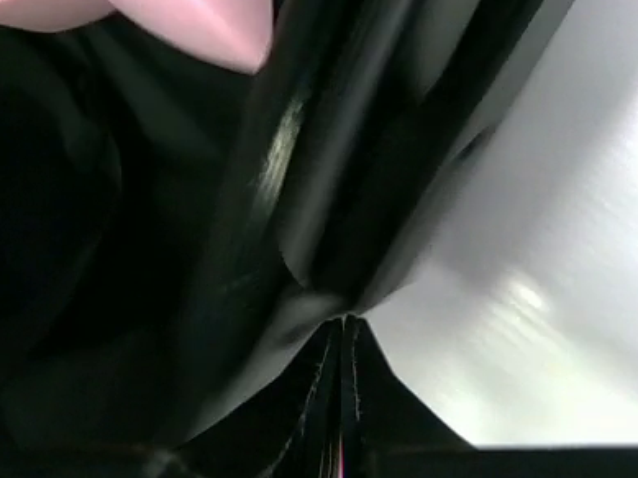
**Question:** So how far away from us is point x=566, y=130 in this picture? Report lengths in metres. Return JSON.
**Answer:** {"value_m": 0.174}

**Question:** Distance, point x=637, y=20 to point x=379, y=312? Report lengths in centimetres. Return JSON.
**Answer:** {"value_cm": 11.6}

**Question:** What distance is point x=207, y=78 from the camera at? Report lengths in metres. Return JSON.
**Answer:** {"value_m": 0.218}

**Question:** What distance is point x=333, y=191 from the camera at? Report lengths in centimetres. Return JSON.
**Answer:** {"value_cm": 12.0}

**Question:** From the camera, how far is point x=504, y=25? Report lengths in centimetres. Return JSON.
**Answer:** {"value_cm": 12.0}

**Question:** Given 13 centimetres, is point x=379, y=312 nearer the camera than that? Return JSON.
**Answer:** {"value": false}

